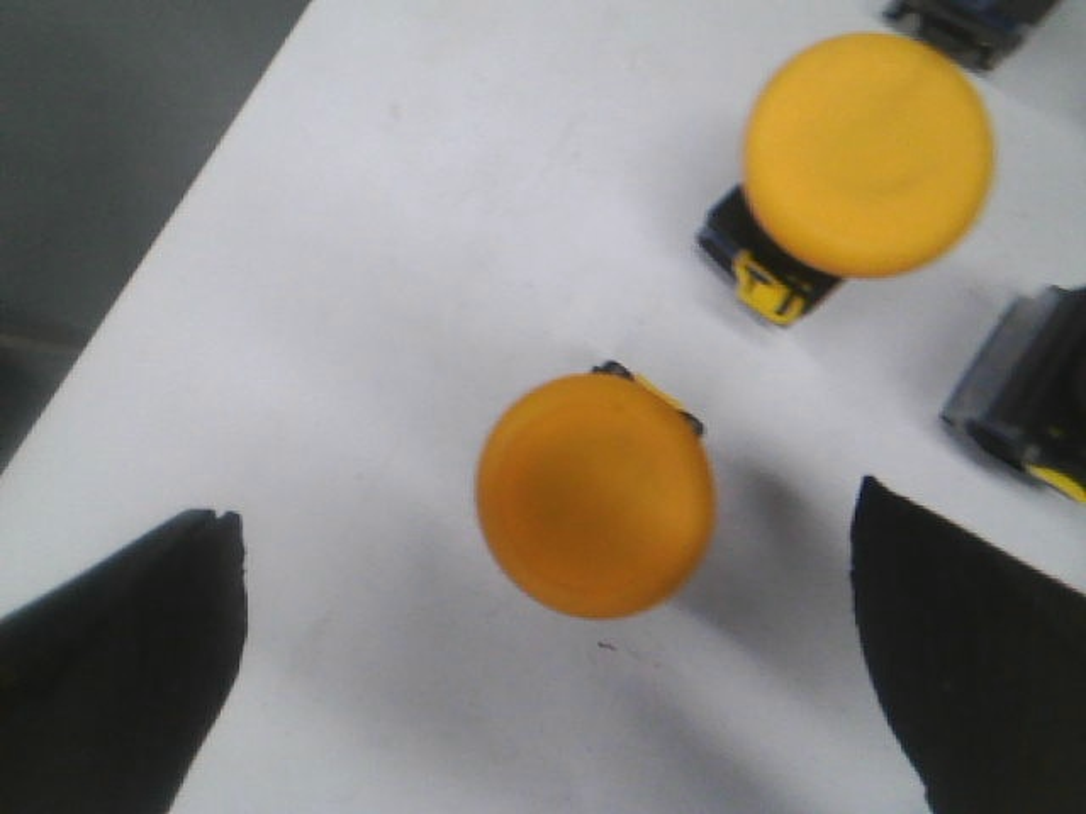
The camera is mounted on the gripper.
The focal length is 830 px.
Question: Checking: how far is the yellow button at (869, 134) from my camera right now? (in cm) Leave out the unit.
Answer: 13.1

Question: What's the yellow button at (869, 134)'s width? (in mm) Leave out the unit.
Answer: 37

